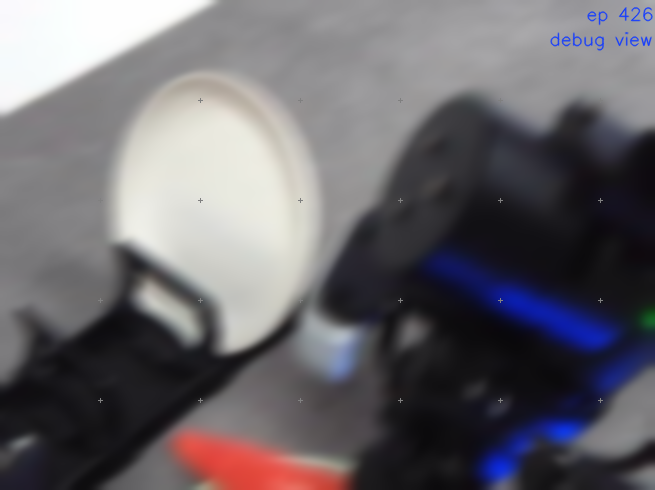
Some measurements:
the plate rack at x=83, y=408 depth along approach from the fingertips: 36.2 cm.
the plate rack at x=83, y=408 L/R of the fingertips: Left.
